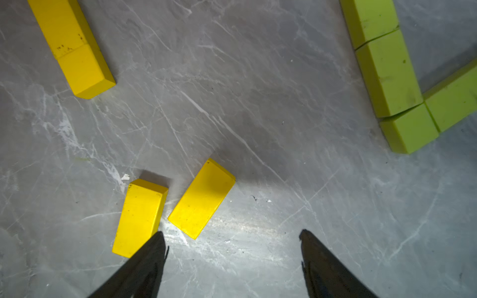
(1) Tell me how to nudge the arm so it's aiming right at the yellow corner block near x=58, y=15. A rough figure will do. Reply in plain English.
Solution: Adjust 6 inches to the left and 5 inches up.
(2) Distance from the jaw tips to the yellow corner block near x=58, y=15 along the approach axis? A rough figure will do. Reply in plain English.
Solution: The yellow corner block near x=58, y=15 is 4 inches ahead.
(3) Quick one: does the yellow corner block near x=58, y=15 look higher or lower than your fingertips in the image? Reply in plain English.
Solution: The yellow corner block near x=58, y=15 is higher in the image.
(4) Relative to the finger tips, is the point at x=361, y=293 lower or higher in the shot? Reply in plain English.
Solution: In the shot, the point at x=361, y=293 appears lower than the finger tips.
